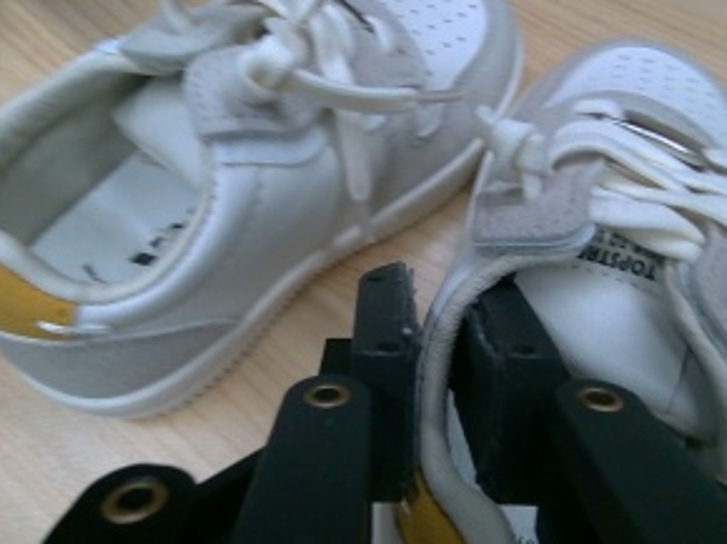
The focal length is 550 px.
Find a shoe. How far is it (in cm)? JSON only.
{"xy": [116, 224], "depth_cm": 13.7}
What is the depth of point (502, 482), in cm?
7.8
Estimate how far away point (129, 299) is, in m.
0.10
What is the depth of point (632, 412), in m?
0.07
